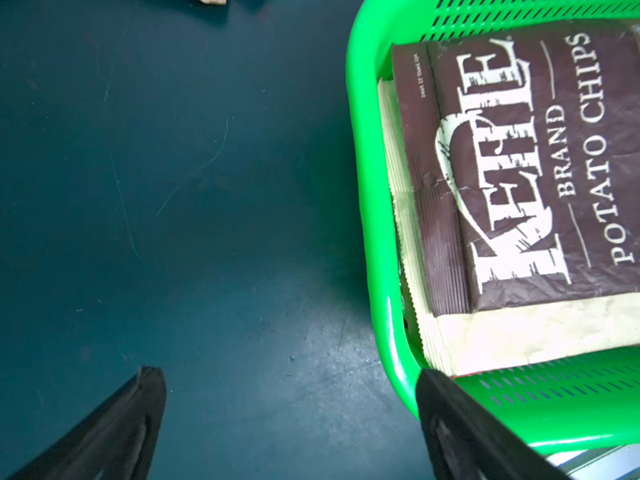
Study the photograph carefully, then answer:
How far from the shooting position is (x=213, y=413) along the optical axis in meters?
0.22

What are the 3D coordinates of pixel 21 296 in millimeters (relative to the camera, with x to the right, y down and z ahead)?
(-250, 44, 198)

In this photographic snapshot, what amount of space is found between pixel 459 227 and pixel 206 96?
8.87 inches

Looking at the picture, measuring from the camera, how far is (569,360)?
19.5cm

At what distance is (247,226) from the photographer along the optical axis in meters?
0.23

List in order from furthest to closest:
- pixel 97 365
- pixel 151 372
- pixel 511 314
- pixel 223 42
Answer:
1. pixel 223 42
2. pixel 97 365
3. pixel 511 314
4. pixel 151 372

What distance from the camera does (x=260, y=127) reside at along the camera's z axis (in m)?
0.23

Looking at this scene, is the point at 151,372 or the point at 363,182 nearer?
the point at 151,372

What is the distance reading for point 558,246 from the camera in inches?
7.02

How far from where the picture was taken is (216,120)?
0.749ft

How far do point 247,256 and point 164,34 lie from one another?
20.2 centimetres

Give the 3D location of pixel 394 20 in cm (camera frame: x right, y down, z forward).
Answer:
(4.5, -12.7, 16.8)

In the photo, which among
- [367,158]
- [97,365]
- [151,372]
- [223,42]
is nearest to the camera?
[151,372]

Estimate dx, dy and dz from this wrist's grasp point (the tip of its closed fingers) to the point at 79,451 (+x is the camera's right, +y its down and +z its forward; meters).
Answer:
(-0.045, -0.002, -0.039)

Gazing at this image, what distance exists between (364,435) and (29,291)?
0.995ft

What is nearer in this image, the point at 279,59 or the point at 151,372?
the point at 151,372

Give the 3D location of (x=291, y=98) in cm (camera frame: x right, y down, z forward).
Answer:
(-2.8, -12.0, 23.9)

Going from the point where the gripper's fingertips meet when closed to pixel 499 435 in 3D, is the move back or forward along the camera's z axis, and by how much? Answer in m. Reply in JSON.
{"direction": "back", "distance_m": 0.026}

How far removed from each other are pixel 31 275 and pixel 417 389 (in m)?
0.29

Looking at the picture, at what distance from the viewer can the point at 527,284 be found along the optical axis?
0.579 feet

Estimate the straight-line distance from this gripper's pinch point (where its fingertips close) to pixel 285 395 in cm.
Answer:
15.3

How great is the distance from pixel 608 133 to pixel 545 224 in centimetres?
6.5

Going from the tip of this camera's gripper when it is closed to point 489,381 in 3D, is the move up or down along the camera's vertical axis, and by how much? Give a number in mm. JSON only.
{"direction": "down", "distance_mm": 33}

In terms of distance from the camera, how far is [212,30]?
0.756 feet

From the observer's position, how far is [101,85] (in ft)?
0.70

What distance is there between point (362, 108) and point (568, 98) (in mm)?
135

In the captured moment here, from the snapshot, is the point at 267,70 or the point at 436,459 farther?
the point at 267,70
